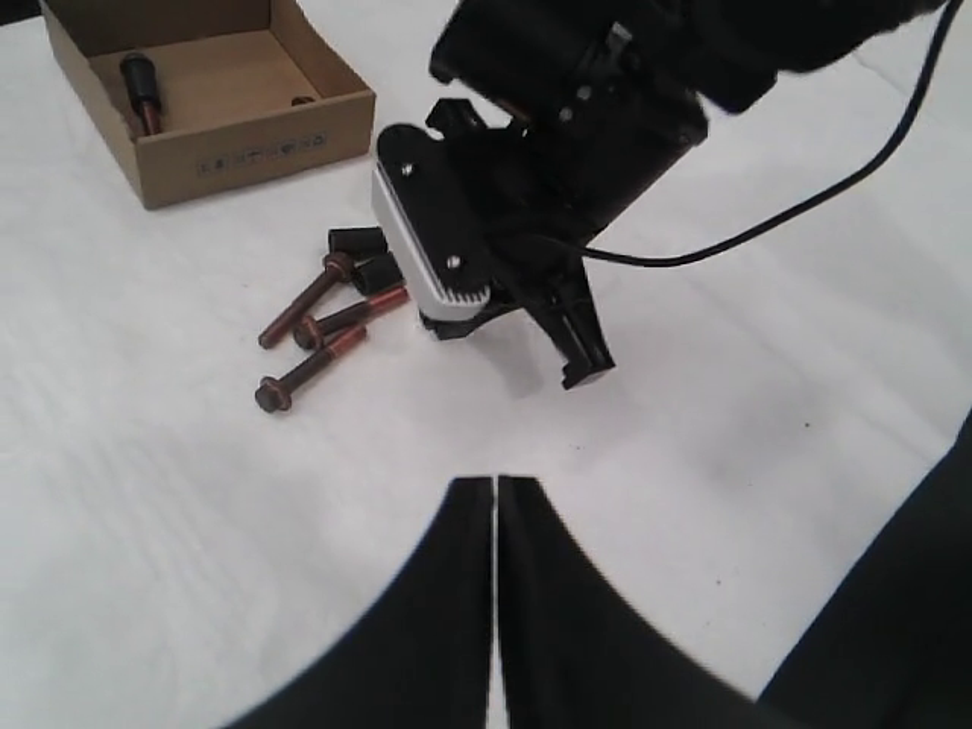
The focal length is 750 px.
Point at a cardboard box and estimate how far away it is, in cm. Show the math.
Position in the image: (245, 149)
Edges: (82, 104), (374, 104)
Span in pixels = 374 − 82 = 292 px
True span ≈ 16.8 cm
Distance = focal length × true span ÷ span in pixels = 750 × 16.8 ÷ 292 = 43.2 cm
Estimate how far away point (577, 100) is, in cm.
26.2
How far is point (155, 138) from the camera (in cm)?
39.2
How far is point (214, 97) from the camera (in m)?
0.489
